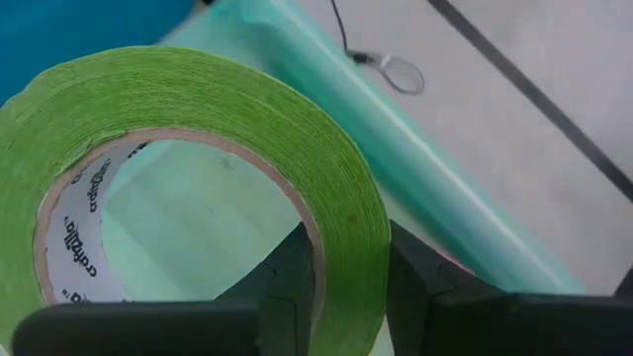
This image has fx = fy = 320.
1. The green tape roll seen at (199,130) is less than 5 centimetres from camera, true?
no
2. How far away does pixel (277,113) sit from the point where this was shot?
From where the picture was taken, pixel (277,113) is about 8.4 centimetres away.
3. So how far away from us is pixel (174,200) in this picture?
Pixel (174,200) has a depth from the camera of 18.3 centimetres.
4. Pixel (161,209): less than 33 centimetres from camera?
yes
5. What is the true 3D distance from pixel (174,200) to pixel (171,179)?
Measured point to point, pixel (174,200) and pixel (171,179) are 1.2 centimetres apart.
